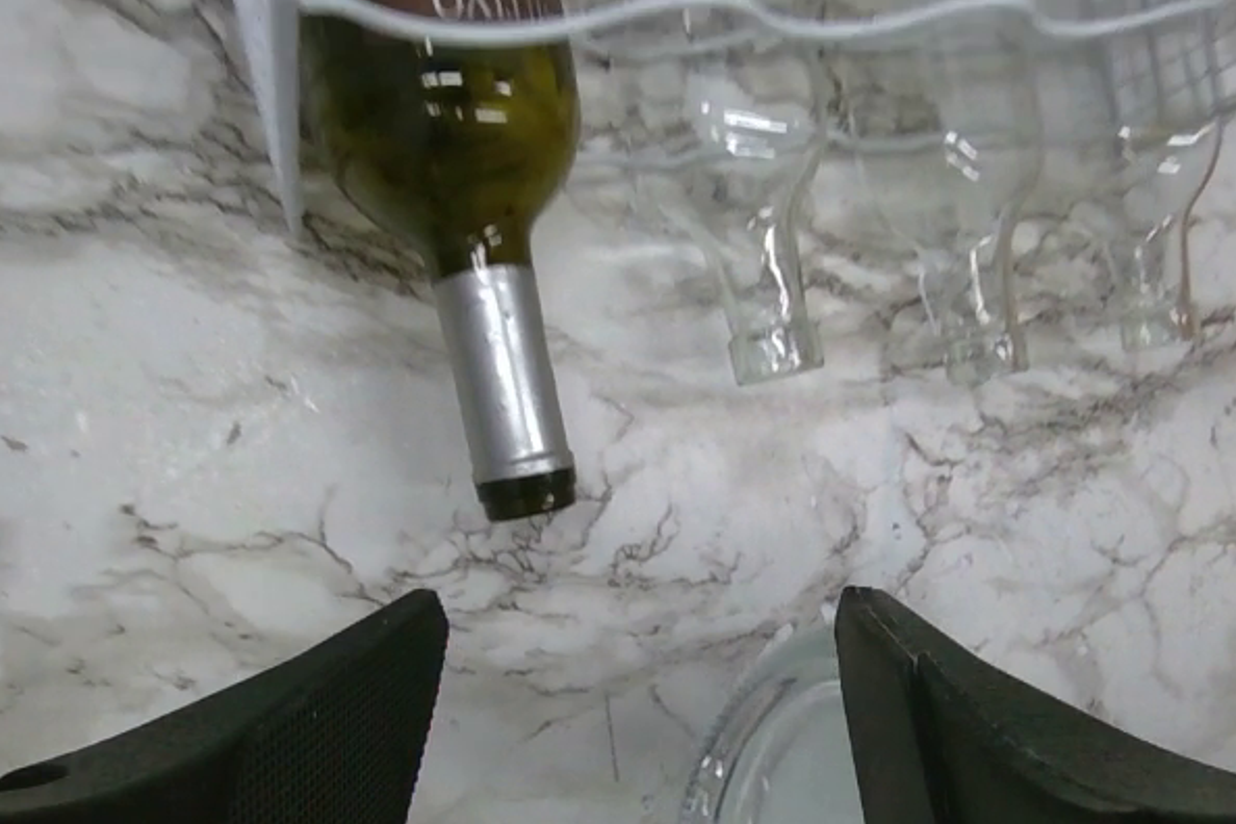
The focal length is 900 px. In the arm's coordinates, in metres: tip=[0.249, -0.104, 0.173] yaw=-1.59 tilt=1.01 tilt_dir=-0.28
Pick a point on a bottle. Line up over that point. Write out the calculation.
Bottle: pixel (444, 123)
Where the gripper would land: (470, 590)
Offset right in the image: about -0.022 m
Offset up in the image: about 0.121 m
Image right, in the arm's axes = (cos(yaw), sin(yaw)) = (cos(-1.59), sin(-1.59)) = (-0.019, -1.000)
Image up, in the arm's axes = (-sin(yaw), cos(yaw)) = (1.000, -0.019)
Move = offset right * image right + offset up * image up = -0.022 * (-0.019, -1.000) + 0.121 * (1.000, -0.019) = (0.121, 0.020) m
Target = tip + move = (0.249, -0.104) + (0.121, 0.020) = (0.370, -0.084) m
Distance to move = sqrt(0.121^2 + 0.020^2) = 0.123 m
Lined up already (within 0.02 m)? 0.123 >= 0.02, so no
